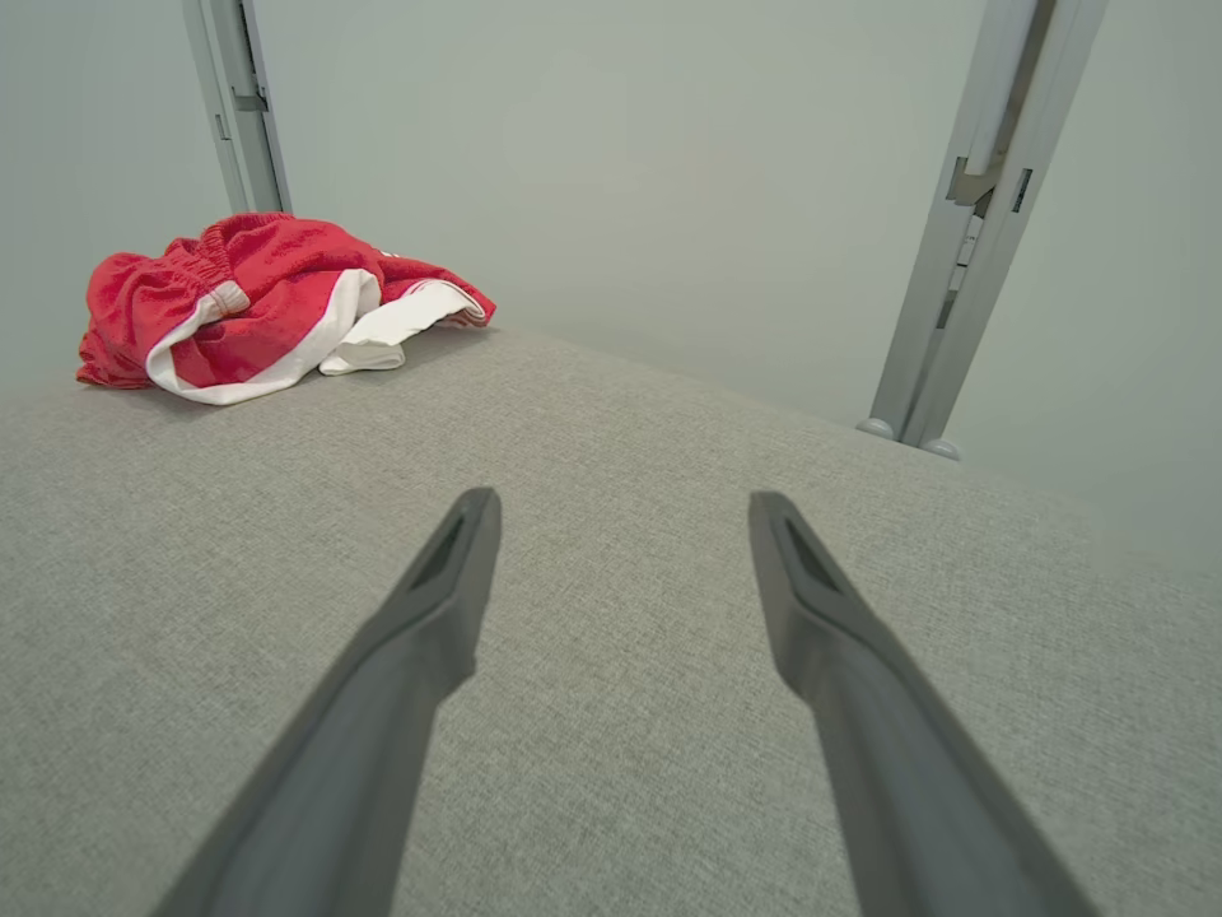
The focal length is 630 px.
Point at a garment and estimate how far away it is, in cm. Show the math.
Position in the image: (247, 305)
Endpoints: (81, 344), (432, 264)
Span in pixels = sqrt((432 - 81)^2 + (344 - 264)^2) = 360 px
Real span: about 24.0 cm
Depth = focal length * real span / span in pixels = 630 * 24.0 / 360 = 42.0 cm
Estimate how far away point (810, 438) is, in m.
0.38
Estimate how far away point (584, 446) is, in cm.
34.9
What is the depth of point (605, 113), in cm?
68.9
